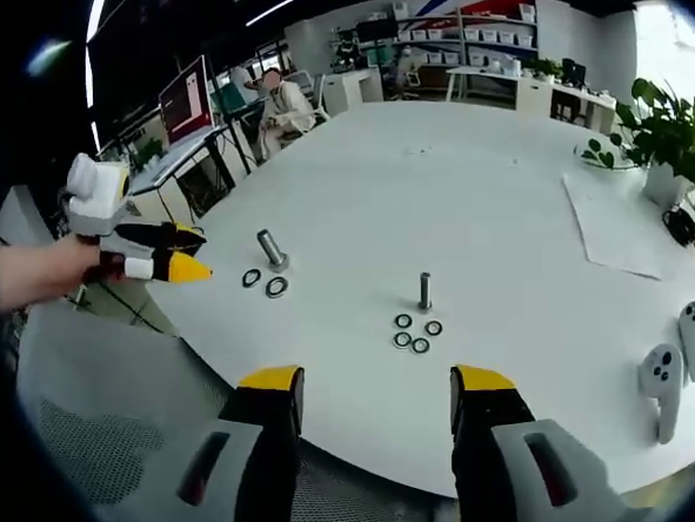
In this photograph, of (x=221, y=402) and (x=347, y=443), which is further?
(x=221, y=402)

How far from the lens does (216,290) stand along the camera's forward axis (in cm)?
37.6

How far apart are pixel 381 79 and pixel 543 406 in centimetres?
458.0

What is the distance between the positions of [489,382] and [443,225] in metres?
0.304

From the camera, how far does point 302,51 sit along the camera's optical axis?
401.5cm

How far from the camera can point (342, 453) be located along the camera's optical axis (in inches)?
7.18

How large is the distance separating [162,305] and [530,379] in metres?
0.595

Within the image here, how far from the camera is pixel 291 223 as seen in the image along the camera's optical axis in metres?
0.448

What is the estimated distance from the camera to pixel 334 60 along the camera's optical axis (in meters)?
4.022

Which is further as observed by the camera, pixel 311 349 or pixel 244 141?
pixel 244 141

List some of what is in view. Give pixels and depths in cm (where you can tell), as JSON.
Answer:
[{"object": "potted plant", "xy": [668, 133]}, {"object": "desk", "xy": [361, 180], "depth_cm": 49.5}, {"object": "thinner stud", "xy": [425, 292], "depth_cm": 24.0}]

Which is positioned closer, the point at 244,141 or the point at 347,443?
the point at 347,443

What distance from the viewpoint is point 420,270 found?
30.6 centimetres

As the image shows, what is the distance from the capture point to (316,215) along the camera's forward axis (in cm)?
44.4

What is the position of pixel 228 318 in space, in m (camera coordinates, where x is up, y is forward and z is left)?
(-0.083, 0.330, 0.176)

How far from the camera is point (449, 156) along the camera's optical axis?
1.623ft

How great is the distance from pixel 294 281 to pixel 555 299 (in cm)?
35.0

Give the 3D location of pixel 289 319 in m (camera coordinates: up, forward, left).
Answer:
(-0.073, 0.304, 0.074)
